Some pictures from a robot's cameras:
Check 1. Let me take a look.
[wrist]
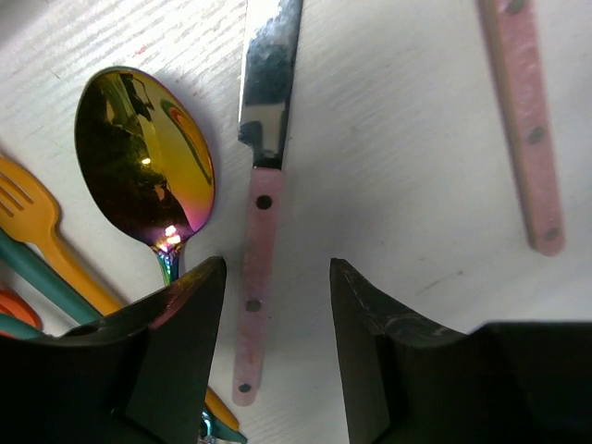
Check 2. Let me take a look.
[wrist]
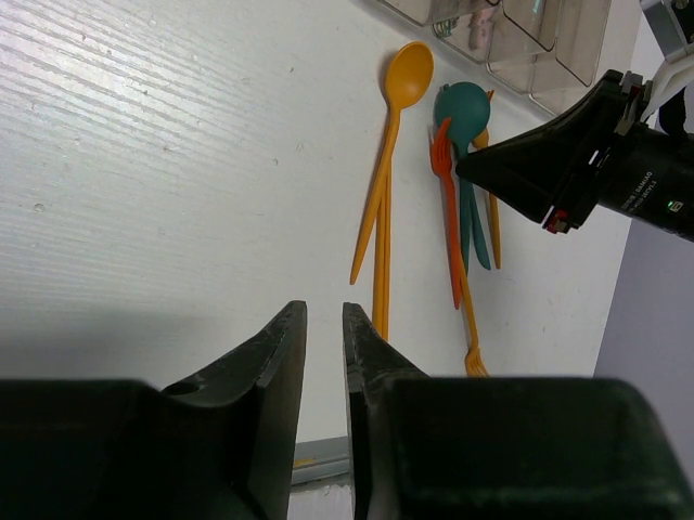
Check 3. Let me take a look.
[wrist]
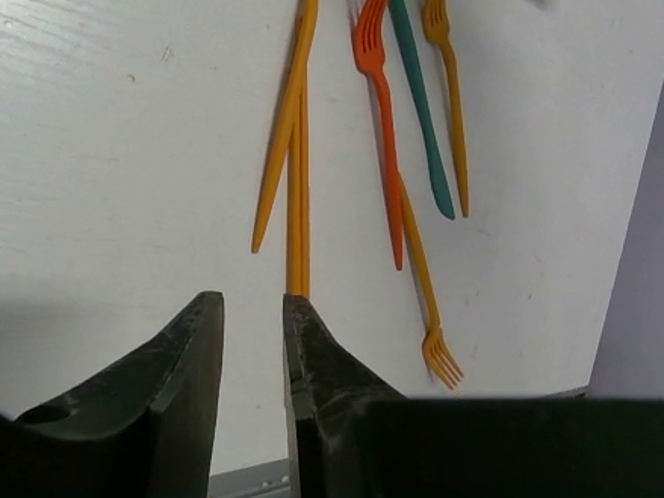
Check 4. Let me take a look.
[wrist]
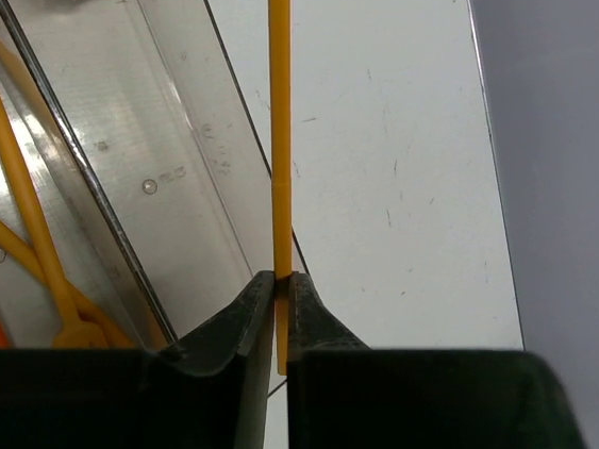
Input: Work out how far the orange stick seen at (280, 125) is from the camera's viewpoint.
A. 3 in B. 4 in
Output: B. 4 in
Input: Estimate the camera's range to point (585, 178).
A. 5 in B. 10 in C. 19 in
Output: C. 19 in
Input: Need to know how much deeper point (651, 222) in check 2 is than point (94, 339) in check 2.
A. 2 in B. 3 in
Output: B. 3 in
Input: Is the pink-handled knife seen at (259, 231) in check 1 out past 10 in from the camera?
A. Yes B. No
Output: B. No
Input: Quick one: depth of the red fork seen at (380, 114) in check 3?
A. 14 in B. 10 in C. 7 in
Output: A. 14 in
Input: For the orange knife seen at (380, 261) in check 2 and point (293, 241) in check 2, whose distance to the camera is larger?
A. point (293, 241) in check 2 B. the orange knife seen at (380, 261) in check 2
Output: B. the orange knife seen at (380, 261) in check 2
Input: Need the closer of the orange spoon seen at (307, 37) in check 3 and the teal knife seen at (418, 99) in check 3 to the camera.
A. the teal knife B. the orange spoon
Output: B. the orange spoon
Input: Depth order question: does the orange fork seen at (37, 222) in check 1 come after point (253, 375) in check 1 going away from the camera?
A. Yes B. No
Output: B. No
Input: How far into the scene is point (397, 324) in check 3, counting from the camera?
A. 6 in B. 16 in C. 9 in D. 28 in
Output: B. 16 in
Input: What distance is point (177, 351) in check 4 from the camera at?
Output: 3 in
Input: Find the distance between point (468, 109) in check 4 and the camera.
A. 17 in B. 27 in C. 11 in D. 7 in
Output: A. 17 in
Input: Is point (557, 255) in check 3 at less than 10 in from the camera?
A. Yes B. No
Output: B. No
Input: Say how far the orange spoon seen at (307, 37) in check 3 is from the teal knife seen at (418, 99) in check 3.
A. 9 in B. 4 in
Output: B. 4 in
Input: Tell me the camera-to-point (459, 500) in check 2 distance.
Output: 1 in
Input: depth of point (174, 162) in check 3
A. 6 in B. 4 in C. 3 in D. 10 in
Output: D. 10 in
